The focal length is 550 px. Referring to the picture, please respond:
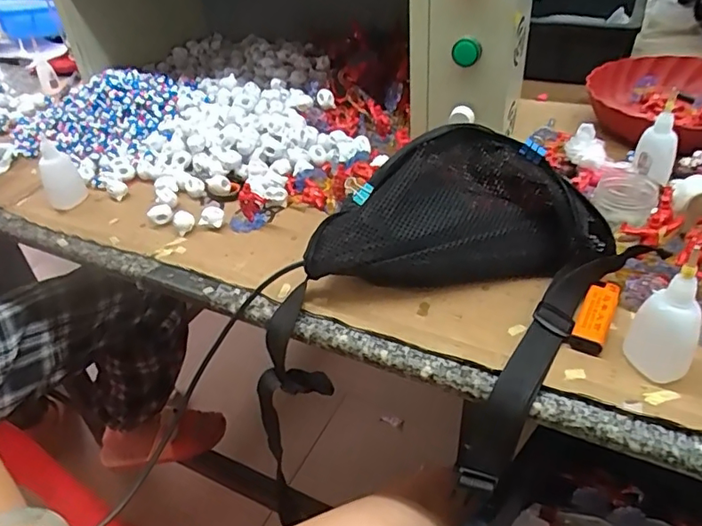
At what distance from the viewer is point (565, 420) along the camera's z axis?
0.380 metres

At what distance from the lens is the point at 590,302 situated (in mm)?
437

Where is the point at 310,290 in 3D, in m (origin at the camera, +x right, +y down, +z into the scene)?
(-0.036, 0.025, 0.495)

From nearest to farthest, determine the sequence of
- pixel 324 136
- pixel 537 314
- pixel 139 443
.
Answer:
pixel 537 314
pixel 324 136
pixel 139 443

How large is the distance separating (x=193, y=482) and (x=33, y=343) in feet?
1.596

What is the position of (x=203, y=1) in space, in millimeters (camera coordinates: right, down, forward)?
(-306, -543, 1131)

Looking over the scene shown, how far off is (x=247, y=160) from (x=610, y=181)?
41.0 cm

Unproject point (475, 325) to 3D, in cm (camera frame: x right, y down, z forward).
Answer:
(10.1, 5.1, 44.4)

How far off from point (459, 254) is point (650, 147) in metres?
0.273

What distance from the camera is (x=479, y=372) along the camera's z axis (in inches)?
16.26

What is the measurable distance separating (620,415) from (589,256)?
0.424 ft

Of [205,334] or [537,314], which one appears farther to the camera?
[205,334]

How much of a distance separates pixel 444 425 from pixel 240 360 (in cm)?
48.4

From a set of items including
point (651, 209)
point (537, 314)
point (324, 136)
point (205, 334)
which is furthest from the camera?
point (205, 334)

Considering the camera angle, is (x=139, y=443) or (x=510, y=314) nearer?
(x=510, y=314)

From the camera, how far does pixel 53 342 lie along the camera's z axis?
0.743 m

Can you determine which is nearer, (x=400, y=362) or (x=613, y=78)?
(x=400, y=362)

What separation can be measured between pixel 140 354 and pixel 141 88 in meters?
0.413

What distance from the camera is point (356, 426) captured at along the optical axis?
1296 mm

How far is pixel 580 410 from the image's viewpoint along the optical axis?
1.249 ft

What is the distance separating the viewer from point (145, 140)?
748 millimetres

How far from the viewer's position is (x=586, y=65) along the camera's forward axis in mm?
851

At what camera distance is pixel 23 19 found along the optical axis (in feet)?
4.330
